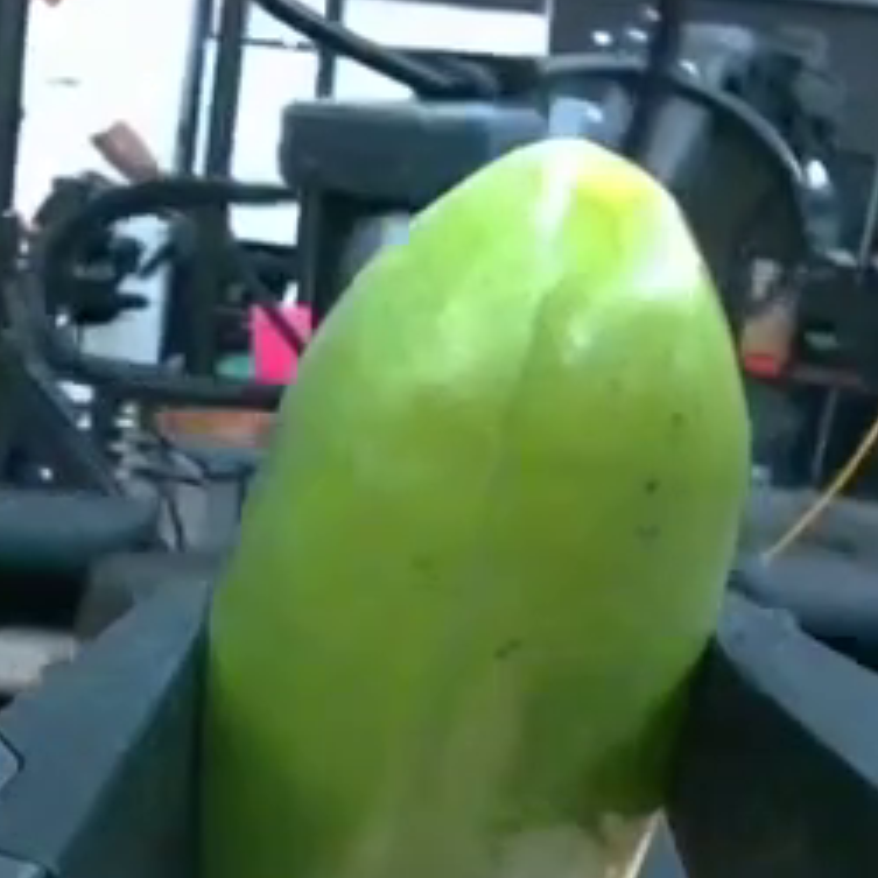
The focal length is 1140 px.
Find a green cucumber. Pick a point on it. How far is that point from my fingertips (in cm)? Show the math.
Where the fingertips would meet: pixel (453, 640), depth ≈ 10.9 cm
Green cucumber: pixel (473, 578), depth ≈ 8.3 cm
Ahead = object depth - fingertip depth = 8.3 - 10.9 = -2.6 cm
Right of the fingertips ≈ -0.1 cm
Down from the fingertips ≈ -0.9 cm
Total distance = √(ahead² + right² + down²) = √((-2.6)² + (-0.1)² + (-0.9)²) = 2.8 cm
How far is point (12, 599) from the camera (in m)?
0.216
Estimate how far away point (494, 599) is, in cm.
8.3
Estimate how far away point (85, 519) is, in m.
0.217
